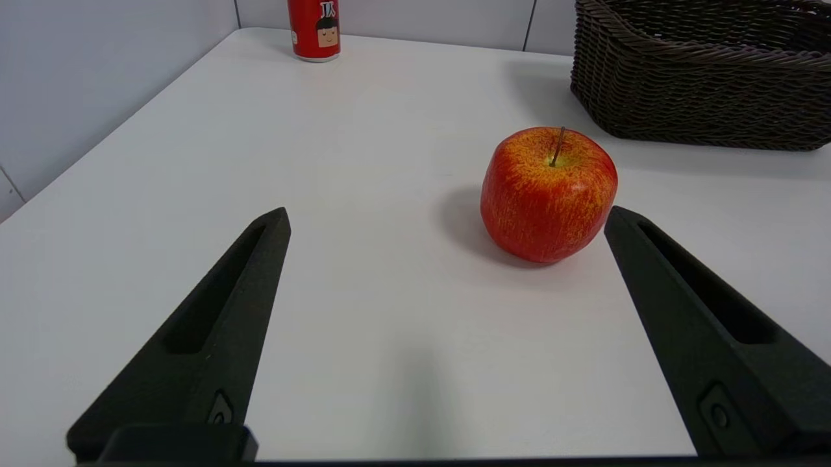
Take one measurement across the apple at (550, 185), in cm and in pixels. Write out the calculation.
True size ~ 8.3 cm
Endpoints: (522, 259), (572, 129)
Size in the image = sqrt((572 - 522)**2 + (259 - 129)**2) = 139 px
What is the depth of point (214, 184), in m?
0.299
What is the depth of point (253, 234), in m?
0.107
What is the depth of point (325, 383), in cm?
19.2
